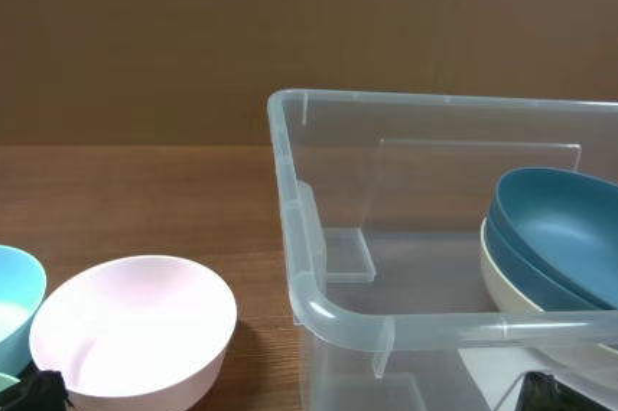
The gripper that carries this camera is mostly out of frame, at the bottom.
Does the container at pixel (394, 160) sit on the left-hand side of the gripper in this picture?
[A] No
[B] Yes
Answer: [A] No
Forward distance along the tool axis, fingertips to the container at pixel (394, 160)?
[A] 12.8 inches
[B] 24.7 inches
Answer: [A] 12.8 inches
How much space is there between your fingertips and the pink bowl at pixel (135, 323)?
[A] 10.3 inches
[B] 16.9 inches
[C] 27.7 inches
Answer: [A] 10.3 inches
